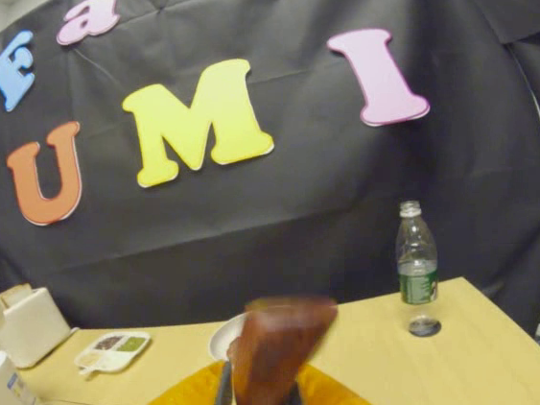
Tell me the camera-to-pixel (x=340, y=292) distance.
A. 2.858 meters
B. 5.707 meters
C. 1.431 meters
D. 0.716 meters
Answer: D. 0.716 meters
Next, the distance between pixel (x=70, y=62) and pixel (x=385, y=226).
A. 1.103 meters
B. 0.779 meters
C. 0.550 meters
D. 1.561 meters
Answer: A. 1.103 meters
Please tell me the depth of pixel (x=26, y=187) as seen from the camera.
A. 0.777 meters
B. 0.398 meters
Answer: A. 0.777 meters
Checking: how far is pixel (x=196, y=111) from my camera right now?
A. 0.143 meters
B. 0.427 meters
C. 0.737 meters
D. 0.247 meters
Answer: C. 0.737 meters
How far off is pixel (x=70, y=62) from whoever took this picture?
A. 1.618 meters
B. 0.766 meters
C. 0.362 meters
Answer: B. 0.766 meters
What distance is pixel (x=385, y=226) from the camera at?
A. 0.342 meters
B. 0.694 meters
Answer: B. 0.694 meters
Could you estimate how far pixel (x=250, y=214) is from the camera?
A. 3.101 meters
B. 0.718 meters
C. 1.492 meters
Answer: B. 0.718 meters
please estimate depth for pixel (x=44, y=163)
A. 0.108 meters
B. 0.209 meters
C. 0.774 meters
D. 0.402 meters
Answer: C. 0.774 meters
